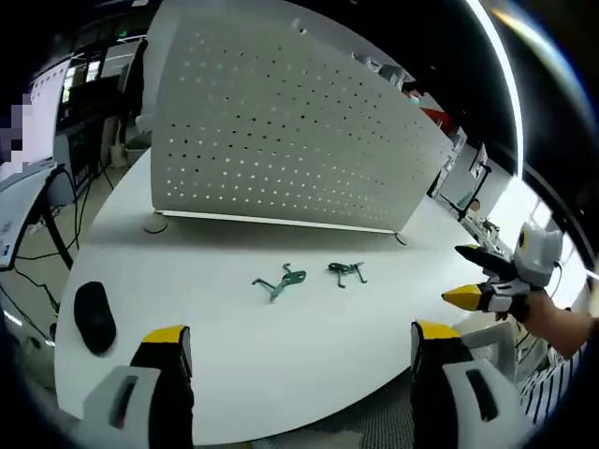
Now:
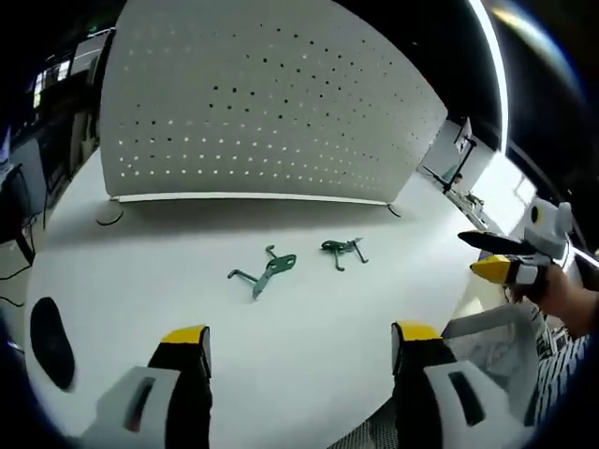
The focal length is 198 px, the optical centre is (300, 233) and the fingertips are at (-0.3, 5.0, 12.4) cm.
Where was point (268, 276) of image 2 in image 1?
[283, 285]
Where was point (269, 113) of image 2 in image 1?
[291, 156]
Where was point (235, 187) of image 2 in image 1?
[261, 212]
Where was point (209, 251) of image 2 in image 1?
[237, 263]
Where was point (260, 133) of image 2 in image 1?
[284, 171]
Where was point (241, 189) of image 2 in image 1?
[266, 214]
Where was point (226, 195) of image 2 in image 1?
[253, 220]
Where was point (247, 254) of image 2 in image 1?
[265, 269]
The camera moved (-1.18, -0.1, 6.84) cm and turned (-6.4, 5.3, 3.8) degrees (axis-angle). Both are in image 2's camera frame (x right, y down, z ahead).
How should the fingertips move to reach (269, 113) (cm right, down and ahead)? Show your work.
In image 1: (291, 156)
Lens distortion: too large to triangulate
Depth by eye ≈ 24.5 cm
Right of the camera ≈ -4.5 cm
Down from the camera ≈ -17.3 cm
Offset = (right, down, depth) − fingertips = (-4.5, -17.3, 24.5) − (-0.3, 5.0, 12.4) = (-4.2, -22.3, 12.1) cm
Between the fingers? no
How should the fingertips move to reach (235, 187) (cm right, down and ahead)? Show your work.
In image 1: (261, 212)
Lens distortion: small
Corrected for the turn = (261, 212) rotated by (6.4, -5.3, -3.8) degrees = (239, 192)
Parallax in y = 192 − 187 = 5 px, too small to triangulate
Depth by eye ≈ 31.5 cm
Right of the camera ≈ -10.9 cm
Down from the camera ≈ -7.8 cm
Offset = (right, down, depth) − fingertips = (-10.9, -7.8, 31.5) − (-0.3, 5.0, 12.4) = (-10.6, -12.8, 19.1) cm
Between the fingers? no
